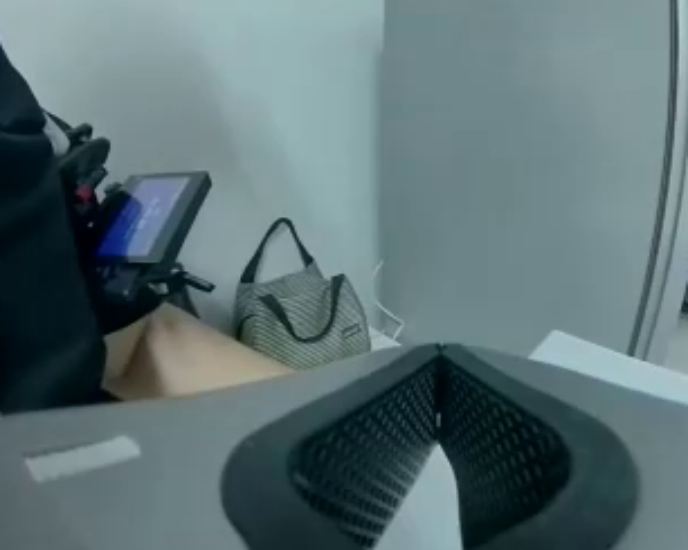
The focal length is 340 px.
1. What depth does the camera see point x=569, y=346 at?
28.0 centimetres
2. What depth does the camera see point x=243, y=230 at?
64.9 centimetres
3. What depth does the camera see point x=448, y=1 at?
40.2 centimetres
